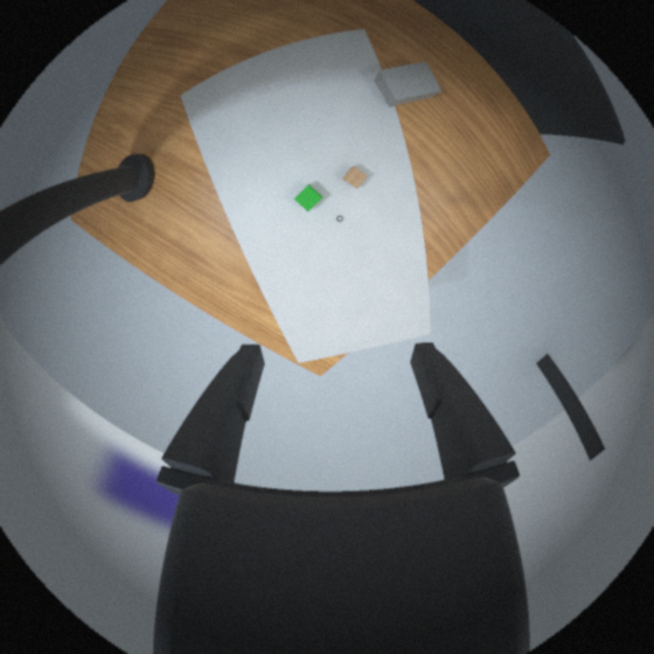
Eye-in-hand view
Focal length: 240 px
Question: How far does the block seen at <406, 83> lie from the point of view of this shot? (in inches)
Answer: 6.9 inches

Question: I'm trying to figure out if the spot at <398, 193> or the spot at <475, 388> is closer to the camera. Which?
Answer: The spot at <398, 193>

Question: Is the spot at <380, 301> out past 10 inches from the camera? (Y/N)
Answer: Y

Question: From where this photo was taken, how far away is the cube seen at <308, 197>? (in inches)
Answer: 11.6 inches

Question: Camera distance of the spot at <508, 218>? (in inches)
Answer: 35.0 inches

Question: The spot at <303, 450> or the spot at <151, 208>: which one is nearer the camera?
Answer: The spot at <151, 208>

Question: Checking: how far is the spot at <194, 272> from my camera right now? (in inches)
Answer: 15.5 inches

